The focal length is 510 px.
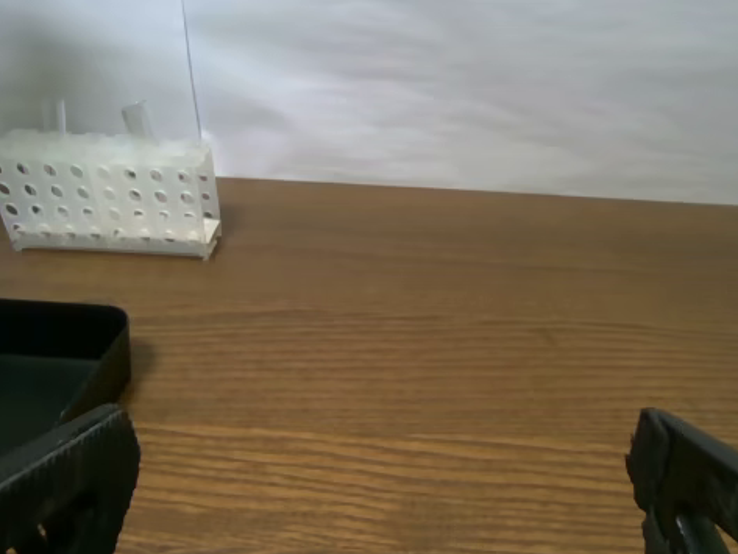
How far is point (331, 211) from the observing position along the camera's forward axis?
0.561 metres

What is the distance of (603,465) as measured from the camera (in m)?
0.294

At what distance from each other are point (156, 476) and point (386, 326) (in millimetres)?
188

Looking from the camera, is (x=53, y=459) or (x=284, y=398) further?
(x=284, y=398)

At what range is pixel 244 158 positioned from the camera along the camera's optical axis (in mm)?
615

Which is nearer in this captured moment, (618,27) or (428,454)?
(428,454)

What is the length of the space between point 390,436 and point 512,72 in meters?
0.422

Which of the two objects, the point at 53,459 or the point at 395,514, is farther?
the point at 395,514

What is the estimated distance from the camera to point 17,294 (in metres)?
0.413

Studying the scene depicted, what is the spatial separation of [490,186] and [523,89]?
0.382ft

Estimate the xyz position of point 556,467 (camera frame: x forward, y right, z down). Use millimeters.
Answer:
(293, 109, 111)

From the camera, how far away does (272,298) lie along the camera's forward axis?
42.2cm

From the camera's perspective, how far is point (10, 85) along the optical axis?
0.578m

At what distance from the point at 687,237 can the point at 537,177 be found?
0.176 m

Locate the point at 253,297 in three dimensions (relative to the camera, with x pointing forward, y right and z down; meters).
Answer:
(0.421, -0.094, 0.017)

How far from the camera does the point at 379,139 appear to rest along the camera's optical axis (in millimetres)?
596

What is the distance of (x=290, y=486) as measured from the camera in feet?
0.906

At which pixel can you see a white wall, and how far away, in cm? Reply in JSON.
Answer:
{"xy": [509, 91], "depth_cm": 55.9}
